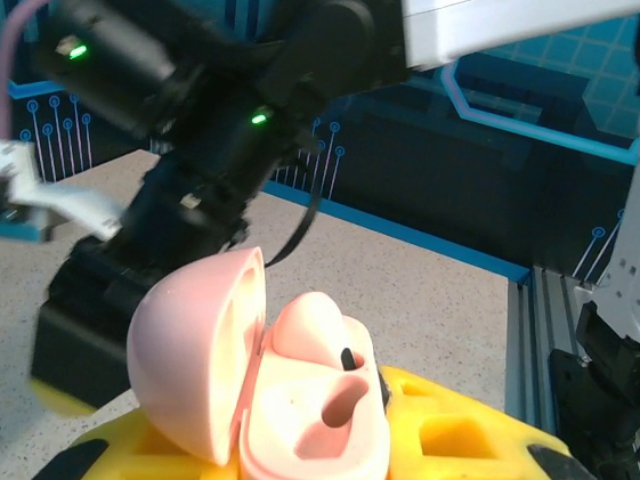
| camera proximity the point at x=195, y=29 vs the point at x=321, y=228 | the point at x=195, y=29 |
| more distant of the point at x=567, y=355 / the point at x=518, y=35 | the point at x=567, y=355 |
| the point at x=194, y=306–the point at x=518, y=35 distance | 8.8 inches |
| the point at x=194, y=306 observed depth | 2.4 inches |
| distance camera to the point at x=428, y=21 | 7.9 inches |
| viewer distance to the point at x=27, y=431 | 14.0 inches |
